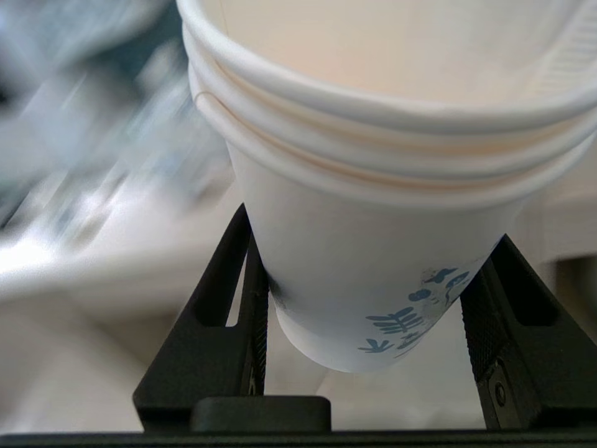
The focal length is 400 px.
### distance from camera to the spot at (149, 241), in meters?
0.688 m

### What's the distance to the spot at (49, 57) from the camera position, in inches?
30.4 in

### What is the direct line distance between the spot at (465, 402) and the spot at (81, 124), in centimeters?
92.5 cm

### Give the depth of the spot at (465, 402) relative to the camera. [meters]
0.755 m

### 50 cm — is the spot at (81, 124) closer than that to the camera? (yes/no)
No

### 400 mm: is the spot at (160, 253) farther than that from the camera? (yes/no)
Yes

